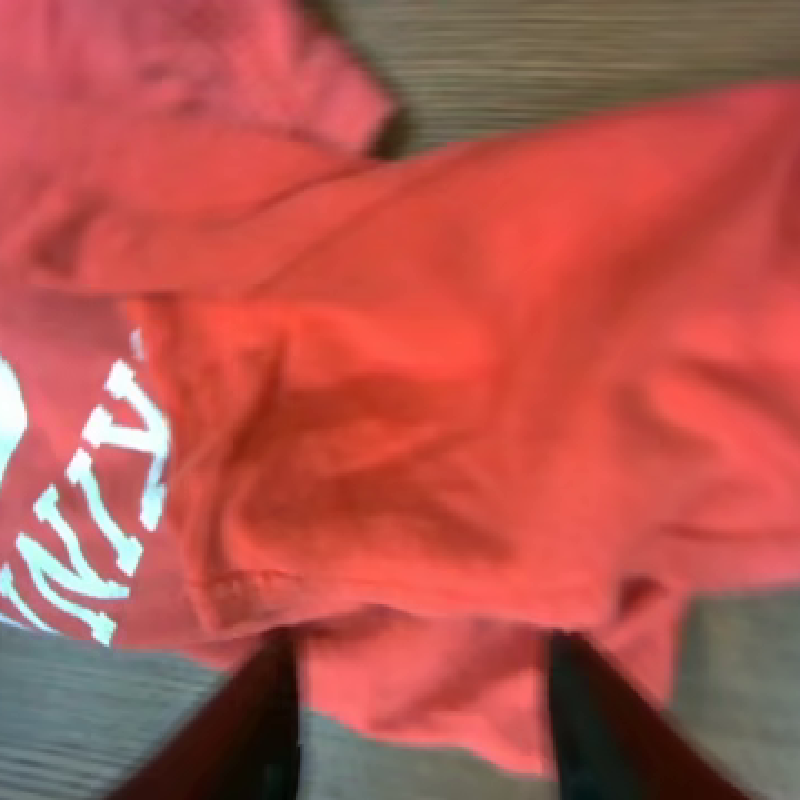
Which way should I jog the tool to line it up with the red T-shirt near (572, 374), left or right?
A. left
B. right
B
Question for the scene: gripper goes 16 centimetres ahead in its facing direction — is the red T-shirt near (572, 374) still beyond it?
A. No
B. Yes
A
